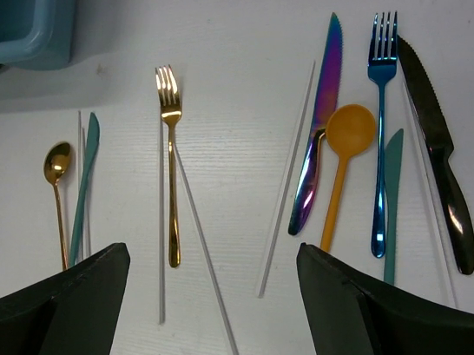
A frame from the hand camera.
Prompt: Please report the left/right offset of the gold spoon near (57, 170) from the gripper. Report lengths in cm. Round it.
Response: 18 cm to the left.

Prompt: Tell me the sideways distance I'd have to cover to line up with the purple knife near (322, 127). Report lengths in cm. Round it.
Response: 10 cm to the right.

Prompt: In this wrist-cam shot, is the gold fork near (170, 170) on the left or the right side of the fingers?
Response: Left.

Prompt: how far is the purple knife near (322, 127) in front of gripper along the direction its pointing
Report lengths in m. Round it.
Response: 0.18 m.

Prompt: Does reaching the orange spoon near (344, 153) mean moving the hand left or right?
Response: Right.

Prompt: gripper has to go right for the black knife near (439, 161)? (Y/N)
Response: Y.

